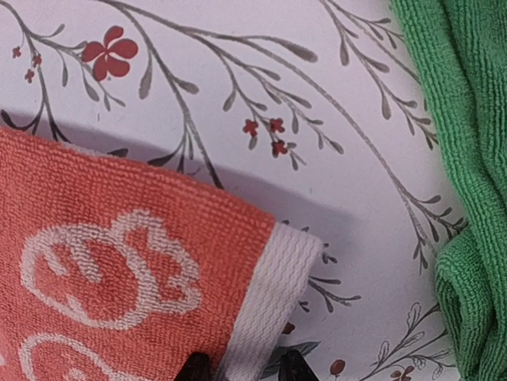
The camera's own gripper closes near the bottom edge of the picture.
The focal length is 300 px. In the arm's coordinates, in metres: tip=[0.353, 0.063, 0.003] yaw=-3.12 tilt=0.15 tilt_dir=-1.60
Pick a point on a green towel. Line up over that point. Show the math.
Green towel: pixel (463, 41)
Spot straight below the gripper: (244, 363)
Error right in the image ≈ 0.058 m
Error up in the image ≈ 0.101 m
Image right, in the arm's axes = (cos(yaw), sin(yaw)) = (cos(-3.12), sin(-3.12)) = (-1.000, -0.022)
Image up, in the arm's axes = (-sin(yaw), cos(yaw)) = (0.022, -1.000)
Move = error right × image right + error up × image up = 0.058 × (-1.000, -0.022) + 0.101 × (0.022, -1.000) = (-0.056, -0.102) m
New position = tip + move = (0.353, 0.063) + (-0.056, -0.102) = (0.297, -0.039) m
Length of the move = √((-0.056)² + (-0.102)²) = 0.116 m
Lined up before the move (within 0.02 m)? 0.116 ≥ 0.02, so no
